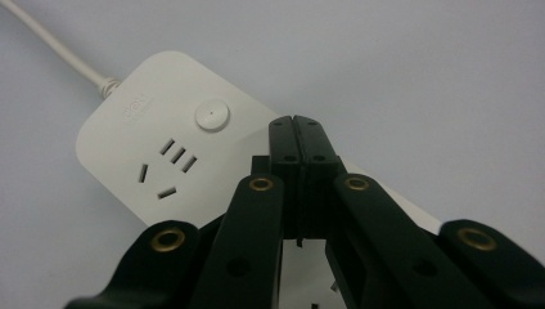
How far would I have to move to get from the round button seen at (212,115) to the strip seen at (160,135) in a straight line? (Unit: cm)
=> 2.4
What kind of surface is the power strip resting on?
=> A plain, pale, flat surface
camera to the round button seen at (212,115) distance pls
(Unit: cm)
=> 11.7
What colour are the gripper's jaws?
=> The gripper's jaws are black.
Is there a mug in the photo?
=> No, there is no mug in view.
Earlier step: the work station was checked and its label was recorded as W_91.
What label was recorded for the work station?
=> W_91
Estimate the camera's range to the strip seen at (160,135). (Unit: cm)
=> 11.8
